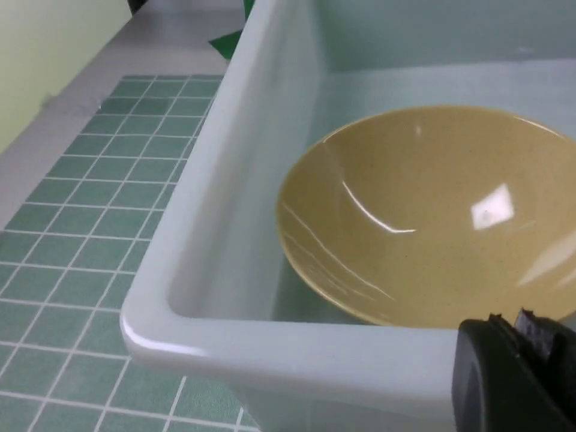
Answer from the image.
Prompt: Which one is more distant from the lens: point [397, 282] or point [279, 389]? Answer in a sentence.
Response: Of the pair point [397, 282] and point [279, 389], the one farther out is point [397, 282].

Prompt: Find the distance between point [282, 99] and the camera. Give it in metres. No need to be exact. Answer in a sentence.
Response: The depth of point [282, 99] is 0.48 m.

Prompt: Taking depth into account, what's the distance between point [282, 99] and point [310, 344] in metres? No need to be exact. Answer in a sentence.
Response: The direct distance between point [282, 99] and point [310, 344] works out to 0.29 m.

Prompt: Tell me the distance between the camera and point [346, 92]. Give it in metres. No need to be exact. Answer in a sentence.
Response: The camera depth at point [346, 92] is 0.64 m.

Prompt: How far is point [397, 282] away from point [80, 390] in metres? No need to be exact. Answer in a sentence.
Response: The actual distance between point [397, 282] and point [80, 390] is close to 0.24 m.

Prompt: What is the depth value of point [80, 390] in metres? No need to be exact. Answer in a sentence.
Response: Point [80, 390] lies at roughly 0.39 m from the camera.

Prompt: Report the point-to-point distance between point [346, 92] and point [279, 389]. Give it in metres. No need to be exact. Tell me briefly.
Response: Straight-line distance, point [346, 92] to point [279, 389]: 0.46 m.

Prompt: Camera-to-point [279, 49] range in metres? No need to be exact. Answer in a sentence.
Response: In camera coordinates, point [279, 49] has a depth of 0.48 m.

